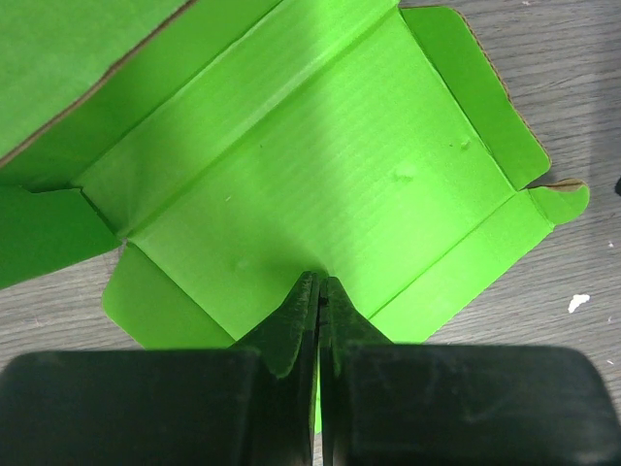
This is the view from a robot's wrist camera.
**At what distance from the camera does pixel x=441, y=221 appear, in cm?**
Approx. 15.2 cm

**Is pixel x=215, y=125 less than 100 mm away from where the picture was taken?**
No

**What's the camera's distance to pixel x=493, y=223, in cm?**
Approx. 15.6 cm

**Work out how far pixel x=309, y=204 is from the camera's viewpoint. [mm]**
Approx. 143 mm

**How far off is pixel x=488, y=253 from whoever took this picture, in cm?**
Approx. 15.9 cm

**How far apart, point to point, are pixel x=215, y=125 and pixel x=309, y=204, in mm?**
Approx. 39 mm

